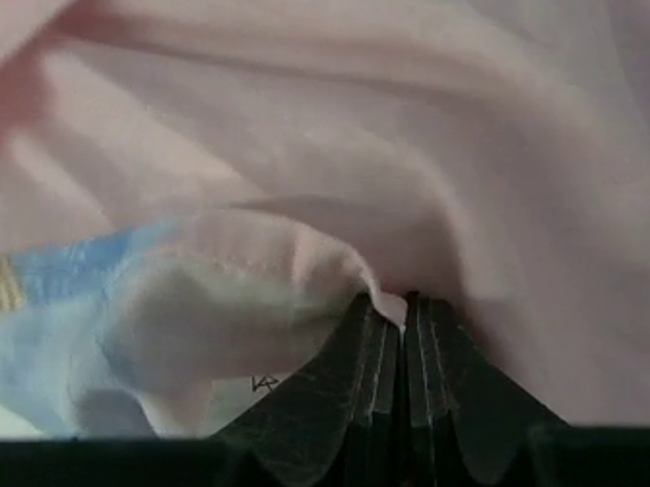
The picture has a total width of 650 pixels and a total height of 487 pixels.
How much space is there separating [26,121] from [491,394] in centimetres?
15.3

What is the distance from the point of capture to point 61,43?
0.189 metres

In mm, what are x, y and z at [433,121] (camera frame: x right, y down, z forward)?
(22, -24, 148)

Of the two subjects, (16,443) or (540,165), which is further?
(540,165)

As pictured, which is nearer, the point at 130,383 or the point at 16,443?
the point at 16,443

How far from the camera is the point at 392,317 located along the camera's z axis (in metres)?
0.127

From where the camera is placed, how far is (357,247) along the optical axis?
15.4cm

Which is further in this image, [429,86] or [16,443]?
[429,86]

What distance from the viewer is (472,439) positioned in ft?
0.249

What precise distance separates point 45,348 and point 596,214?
13.9 cm

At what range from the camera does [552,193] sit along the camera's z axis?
14.8 centimetres

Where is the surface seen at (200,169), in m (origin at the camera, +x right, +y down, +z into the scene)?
(-0.027, -0.016, 0.171)

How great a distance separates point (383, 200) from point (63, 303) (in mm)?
92

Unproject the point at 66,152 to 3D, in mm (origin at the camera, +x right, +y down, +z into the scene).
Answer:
(-63, -23, 193)

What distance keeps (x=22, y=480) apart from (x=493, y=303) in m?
0.120

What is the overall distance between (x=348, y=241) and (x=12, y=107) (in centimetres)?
10.2

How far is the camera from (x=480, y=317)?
144mm

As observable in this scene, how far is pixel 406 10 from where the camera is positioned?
144 millimetres

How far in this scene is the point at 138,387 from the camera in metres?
0.183

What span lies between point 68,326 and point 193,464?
0.569ft

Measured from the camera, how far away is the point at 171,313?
17.5 cm
